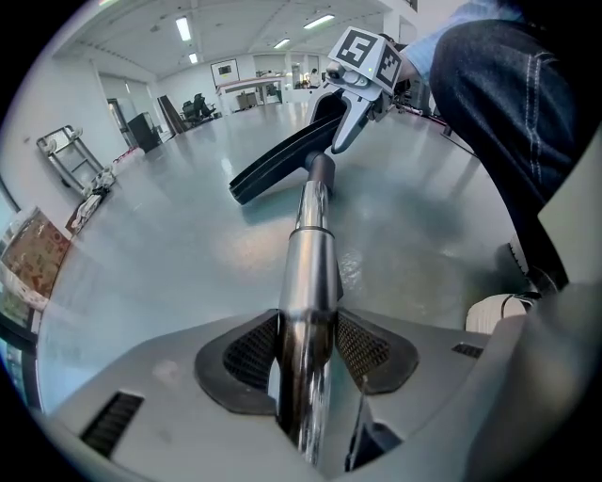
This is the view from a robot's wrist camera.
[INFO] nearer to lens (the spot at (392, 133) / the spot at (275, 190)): the spot at (275, 190)
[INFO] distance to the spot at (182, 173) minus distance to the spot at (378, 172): 2.4 in
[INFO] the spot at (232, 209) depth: 8.2 in
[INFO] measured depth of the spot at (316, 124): 7.8 in
